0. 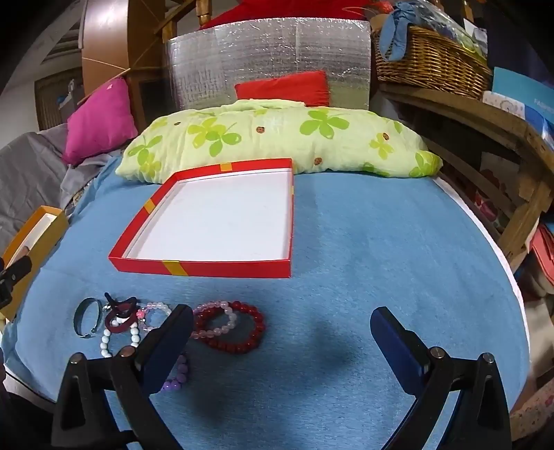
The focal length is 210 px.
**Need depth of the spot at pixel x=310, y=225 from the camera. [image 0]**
300 millimetres

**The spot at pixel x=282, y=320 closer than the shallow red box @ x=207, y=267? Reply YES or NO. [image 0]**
YES

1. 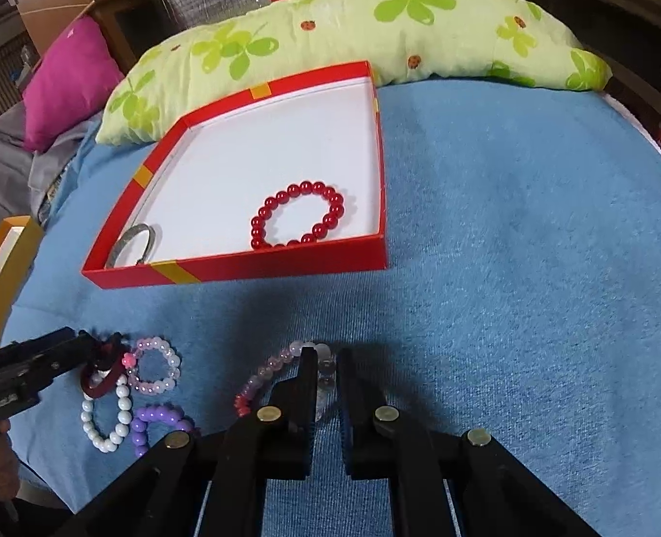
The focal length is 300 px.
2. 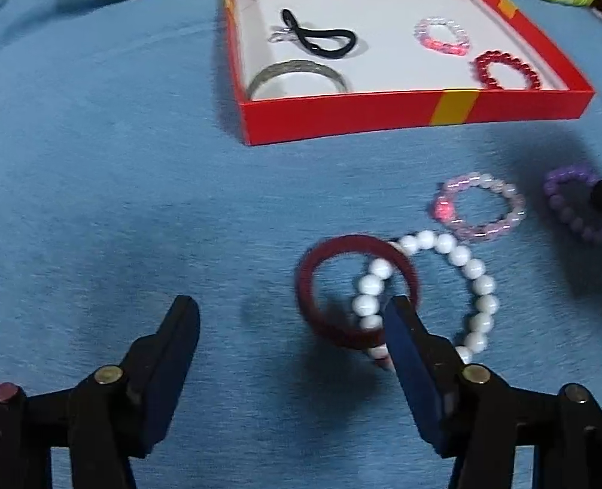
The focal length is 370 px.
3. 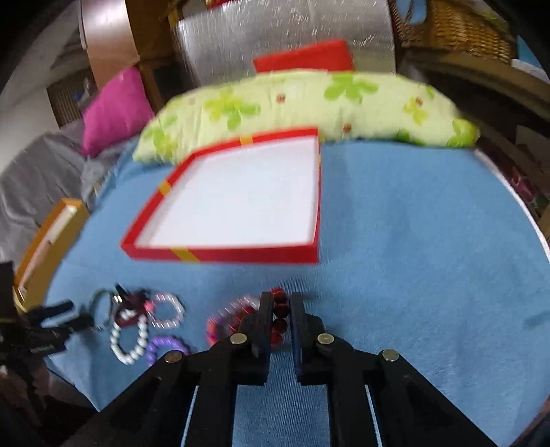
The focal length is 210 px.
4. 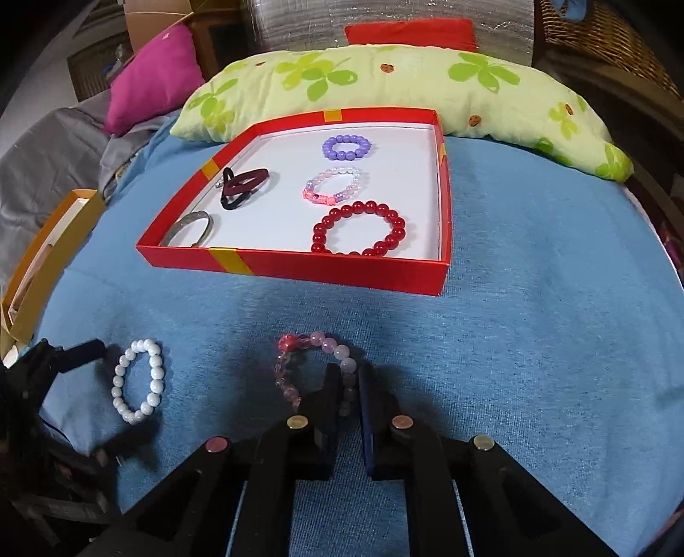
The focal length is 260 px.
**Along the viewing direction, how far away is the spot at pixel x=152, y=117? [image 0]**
800 millimetres

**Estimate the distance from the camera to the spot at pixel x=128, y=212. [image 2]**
177 millimetres

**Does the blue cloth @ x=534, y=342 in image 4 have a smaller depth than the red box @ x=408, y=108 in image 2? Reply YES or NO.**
YES

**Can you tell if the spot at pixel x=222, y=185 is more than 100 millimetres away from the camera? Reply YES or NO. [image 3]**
YES

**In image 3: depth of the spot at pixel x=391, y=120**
293 millimetres

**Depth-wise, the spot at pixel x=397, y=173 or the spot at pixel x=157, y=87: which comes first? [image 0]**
The spot at pixel x=397, y=173

